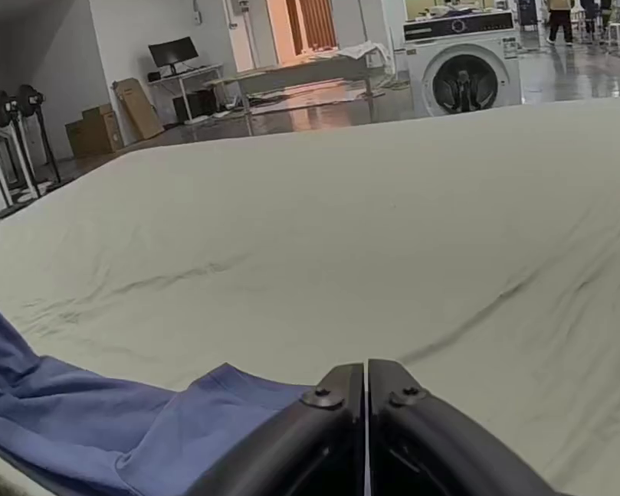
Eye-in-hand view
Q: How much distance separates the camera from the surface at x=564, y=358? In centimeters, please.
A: 31.3 cm
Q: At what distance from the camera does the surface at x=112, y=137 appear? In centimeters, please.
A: 540.1 cm
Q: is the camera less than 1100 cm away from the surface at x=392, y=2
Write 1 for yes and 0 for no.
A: 1
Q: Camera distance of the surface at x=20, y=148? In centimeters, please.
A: 380.2 cm
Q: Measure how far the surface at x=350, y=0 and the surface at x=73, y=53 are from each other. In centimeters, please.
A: 441.9 cm
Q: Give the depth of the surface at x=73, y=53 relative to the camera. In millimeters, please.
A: 5176 mm
